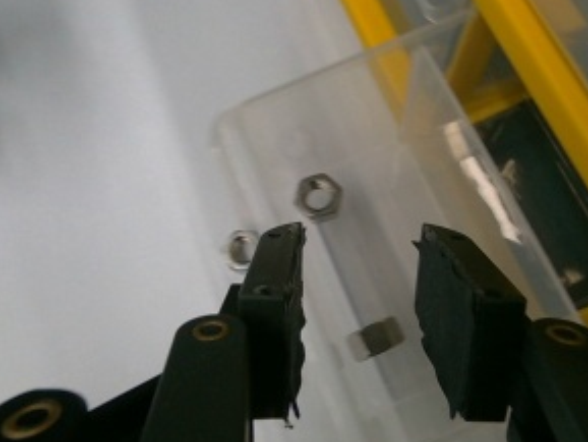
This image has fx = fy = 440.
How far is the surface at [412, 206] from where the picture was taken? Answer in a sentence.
The distance from the camera to the surface at [412, 206] is 9.4 in.

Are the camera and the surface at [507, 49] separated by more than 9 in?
no

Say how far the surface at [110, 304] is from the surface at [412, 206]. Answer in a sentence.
Between the surface at [110, 304] and the surface at [412, 206], the distance is 6.8 in.

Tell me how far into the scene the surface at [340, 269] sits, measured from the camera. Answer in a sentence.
In this image, the depth of the surface at [340, 269] is roughly 9.2 in.

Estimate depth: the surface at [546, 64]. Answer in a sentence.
The surface at [546, 64] lies at roughly 5.0 in from the camera.

